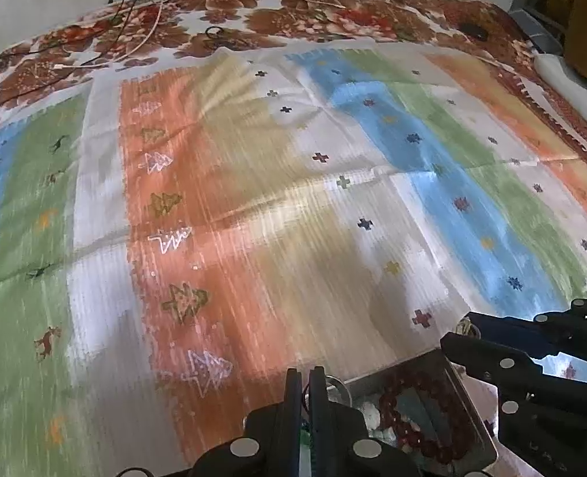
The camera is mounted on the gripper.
[INFO] 3D dist the spot at 153,22 to the spot at 491,56: 88.8 cm
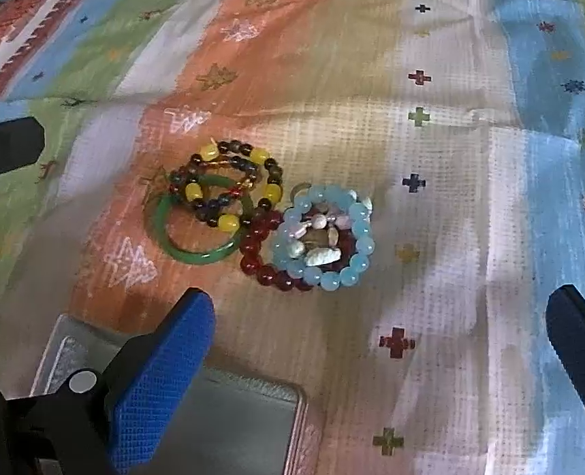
[INFO] 3D dist the spot at 485,258 to the spot at 423,105: 13.0 cm
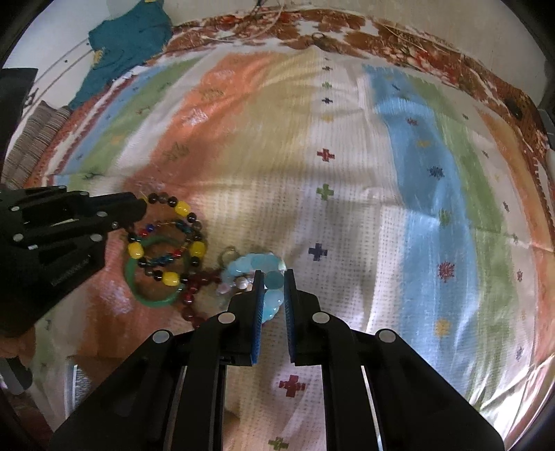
[INFO] 3D dist the spot at 244,127 to the spot at 234,342: 24.6 cm
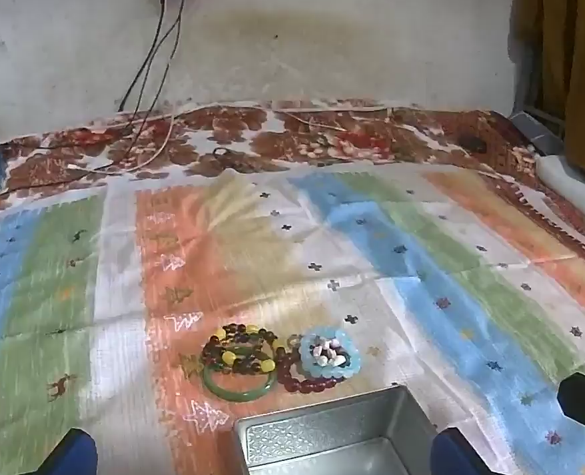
[INFO] 3D dist the spot at 439,320 to the spot at 499,412: 14.9 cm
